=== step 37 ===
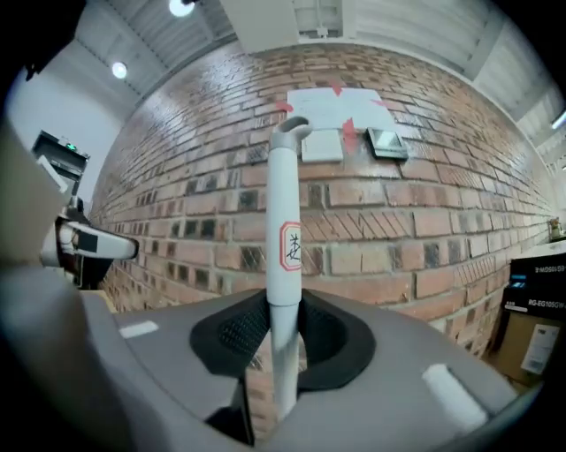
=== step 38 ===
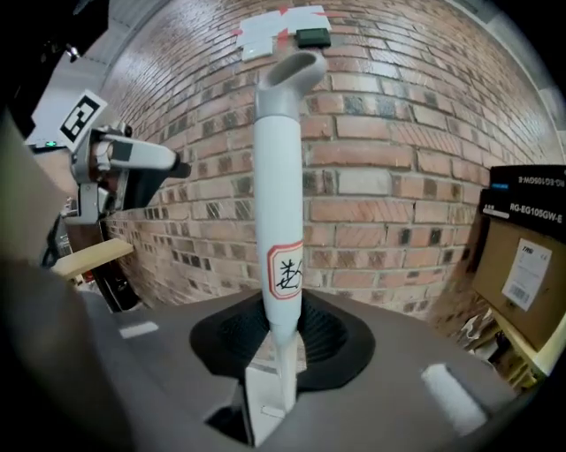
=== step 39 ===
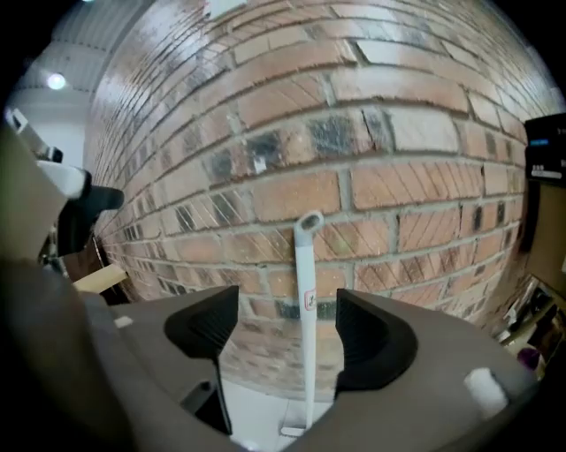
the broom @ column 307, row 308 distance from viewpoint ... 15.5 cm
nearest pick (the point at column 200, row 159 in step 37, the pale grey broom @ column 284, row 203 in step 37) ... the pale grey broom @ column 284, row 203 in step 37
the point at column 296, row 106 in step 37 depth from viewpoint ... 31.4 cm
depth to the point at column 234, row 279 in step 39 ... 21.4 cm
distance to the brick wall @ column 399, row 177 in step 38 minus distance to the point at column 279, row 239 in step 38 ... 16.0 cm
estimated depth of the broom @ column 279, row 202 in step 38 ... 6.3 cm
